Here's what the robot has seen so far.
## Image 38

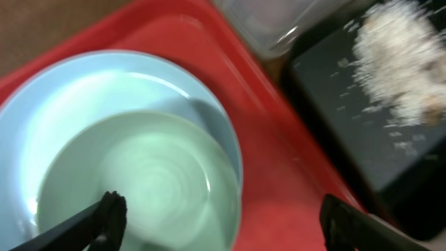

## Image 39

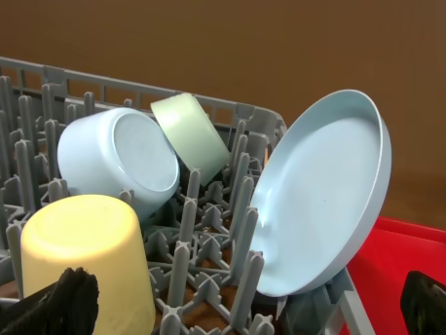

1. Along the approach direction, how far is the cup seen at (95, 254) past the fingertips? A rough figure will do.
0.05 meters
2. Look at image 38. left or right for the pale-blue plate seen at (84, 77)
left
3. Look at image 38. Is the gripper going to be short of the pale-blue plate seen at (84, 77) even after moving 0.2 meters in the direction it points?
no
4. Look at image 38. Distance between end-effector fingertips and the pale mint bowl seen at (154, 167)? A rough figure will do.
0.10 meters
